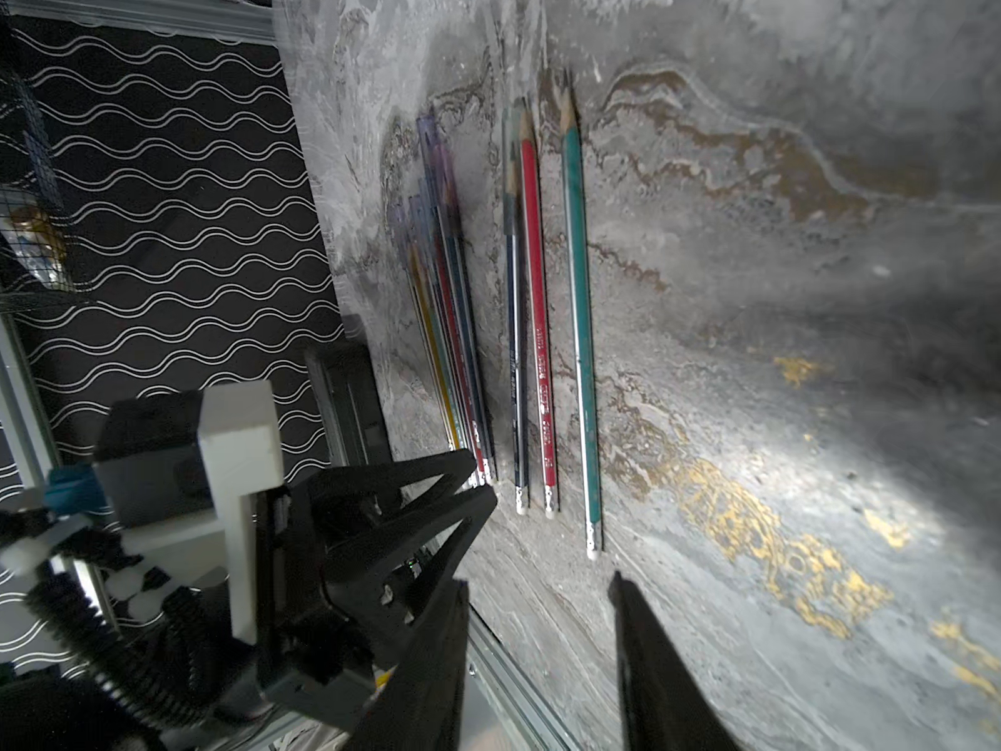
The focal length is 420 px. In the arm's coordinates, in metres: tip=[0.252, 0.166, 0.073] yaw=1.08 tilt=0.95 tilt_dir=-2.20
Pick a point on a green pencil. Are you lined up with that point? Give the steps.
Green pencil: pixel (571, 139)
Going straight down, the gripper lands at: (724, 494)
Error right in the picture ≈ -0.072 m
Error up in the picture ≈ 0.100 m
Picture right, in the arm's axes = (cos(yaw), sin(yaw)) = (cos(1.08), sin(1.08)) = (0.471, 0.882)
Picture up, in the arm's axes = (-sin(yaw), cos(yaw)) = (-0.882, 0.471)
Move = error right · picture right + error up · picture up = -0.072 · (0.471, 0.882) + 0.100 · (-0.882, 0.471) = (-0.122, -0.016) m
Goal = tip + move = (0.252, 0.166) + (-0.122, -0.016) = (0.130, 0.150) m
Distance to move = √((-0.122)² + (-0.016)²) = 0.123 m
Lined up (within 0.02 m)? 0.123 ≥ 0.02, so no
